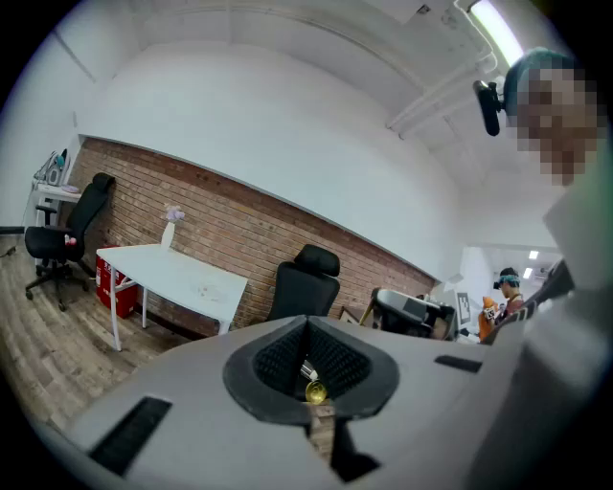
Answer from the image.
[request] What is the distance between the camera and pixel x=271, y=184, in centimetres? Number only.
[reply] 101.1
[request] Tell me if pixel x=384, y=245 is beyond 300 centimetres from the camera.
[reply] no
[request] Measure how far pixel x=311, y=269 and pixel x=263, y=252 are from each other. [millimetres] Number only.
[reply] 414
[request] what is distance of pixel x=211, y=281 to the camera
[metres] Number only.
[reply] 0.789
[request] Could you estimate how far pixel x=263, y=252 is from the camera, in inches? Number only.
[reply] 45.5
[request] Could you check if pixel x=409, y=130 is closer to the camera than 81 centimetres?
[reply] no
